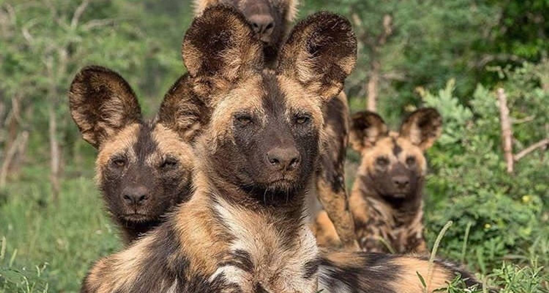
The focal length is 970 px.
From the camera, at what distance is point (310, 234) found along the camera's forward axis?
415cm

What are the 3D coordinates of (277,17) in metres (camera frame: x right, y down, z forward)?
(0.02, -0.79, 5.97)

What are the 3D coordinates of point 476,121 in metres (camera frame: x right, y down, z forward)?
(1.89, -0.23, 9.11)

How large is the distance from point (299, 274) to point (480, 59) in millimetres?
9402

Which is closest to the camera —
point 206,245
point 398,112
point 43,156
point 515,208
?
point 206,245

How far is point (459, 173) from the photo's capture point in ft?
26.9

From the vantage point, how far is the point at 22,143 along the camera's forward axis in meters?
19.6

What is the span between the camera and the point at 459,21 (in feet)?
42.0

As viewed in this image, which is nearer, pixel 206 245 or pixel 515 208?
pixel 206 245

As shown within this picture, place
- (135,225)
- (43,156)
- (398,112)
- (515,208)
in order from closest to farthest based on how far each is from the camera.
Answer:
1. (135,225)
2. (515,208)
3. (398,112)
4. (43,156)

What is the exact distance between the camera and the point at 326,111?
20.7 feet

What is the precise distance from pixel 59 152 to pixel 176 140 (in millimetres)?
12460

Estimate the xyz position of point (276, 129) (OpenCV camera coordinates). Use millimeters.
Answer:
(9, -66, 3834)

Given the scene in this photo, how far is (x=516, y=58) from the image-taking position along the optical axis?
12102mm

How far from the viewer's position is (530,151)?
835 cm

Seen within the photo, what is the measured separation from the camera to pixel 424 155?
8.66 metres

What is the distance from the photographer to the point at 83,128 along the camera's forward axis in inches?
224

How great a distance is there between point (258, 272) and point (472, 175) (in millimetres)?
4466

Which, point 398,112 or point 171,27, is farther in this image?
point 171,27

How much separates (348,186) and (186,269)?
27.3ft

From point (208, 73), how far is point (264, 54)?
144 cm

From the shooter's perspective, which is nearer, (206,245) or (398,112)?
(206,245)

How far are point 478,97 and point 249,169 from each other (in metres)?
5.30
